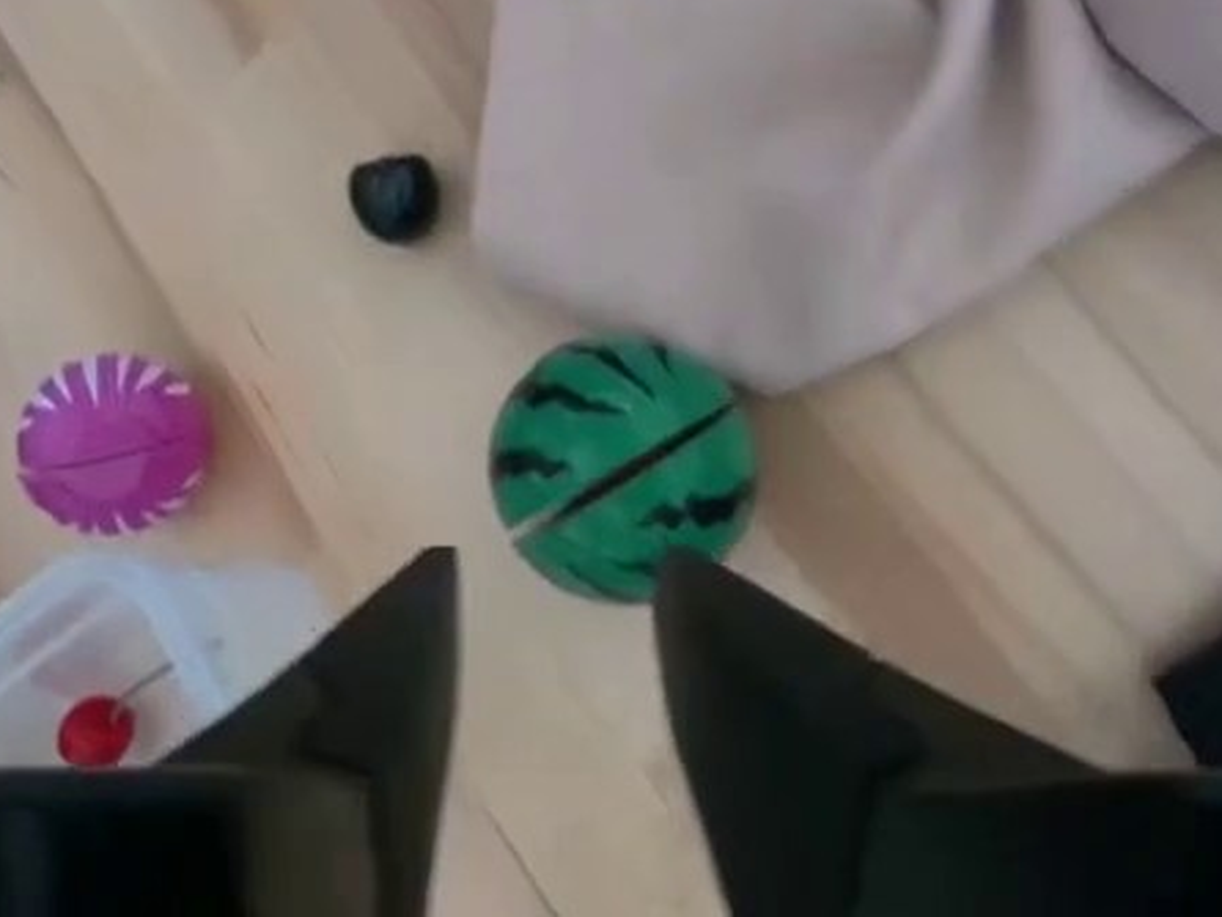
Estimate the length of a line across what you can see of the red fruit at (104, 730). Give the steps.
Actual size ≈ 2.3 cm
Edge pixels: (59, 730), (133, 730)
Size in the image = 133 - 59 = 74 px
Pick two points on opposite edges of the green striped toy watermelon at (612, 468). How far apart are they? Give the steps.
Actual size ≈ 5.7 cm
Edge pixels: (505, 523), (733, 408)
Size in the image = sqrt((733 - 505)^2 + (523 - 408)^2) = 255 px
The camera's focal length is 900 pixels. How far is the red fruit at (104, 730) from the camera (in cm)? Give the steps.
Distance = focal length * actual size / size in the image = 900 * 2.3 / 74 = 28.0 cm
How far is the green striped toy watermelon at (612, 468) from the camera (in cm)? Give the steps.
Distance = focal length * actual size / size in the image = 900 * 5.7 / 255 = 20.1 cm
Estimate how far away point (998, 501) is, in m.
0.22
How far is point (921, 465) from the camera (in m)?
0.23
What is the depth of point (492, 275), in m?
0.26
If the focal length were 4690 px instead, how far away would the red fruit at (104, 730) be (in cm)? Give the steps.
Distance = focal length * actual size / size in the image = 4690 * 2.3 / 74 = 145.8 cm
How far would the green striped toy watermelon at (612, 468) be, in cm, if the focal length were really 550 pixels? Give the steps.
Distance = focal length * actual size / size in the image = 550 * 5.7 / 255 = 12.3 cm
